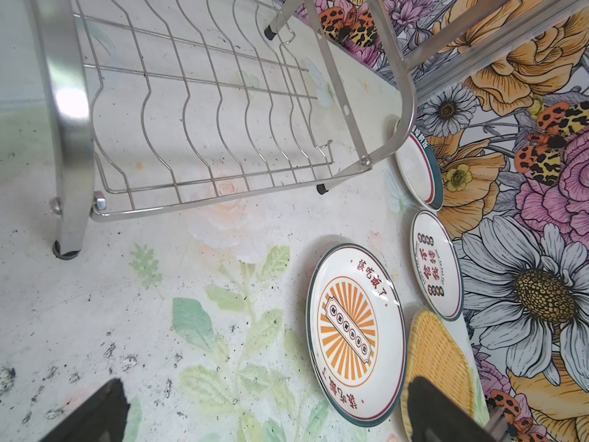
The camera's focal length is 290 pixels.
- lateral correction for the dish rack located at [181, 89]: left
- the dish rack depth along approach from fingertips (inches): 10.6
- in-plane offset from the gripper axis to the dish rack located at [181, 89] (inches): 3.7 left, then 3.1 up
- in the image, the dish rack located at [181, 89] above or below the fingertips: above
